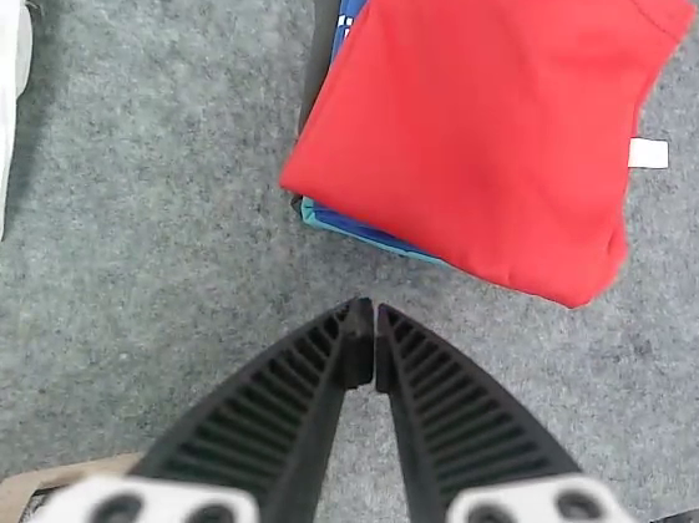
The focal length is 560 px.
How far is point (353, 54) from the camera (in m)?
0.24
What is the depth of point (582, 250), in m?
0.24
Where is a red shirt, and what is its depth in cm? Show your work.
Pixel: (486, 112)
Endpoints: (335, 35), (636, 128)
Span in the image = √((636 - 335)² + (128 - 35)²) = 315 px
True span ≈ 14.4 cm
Depth = focal length · true span / span in the image = 560 · 14.4 / 315 = 25.6 cm
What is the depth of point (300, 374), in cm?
10.7
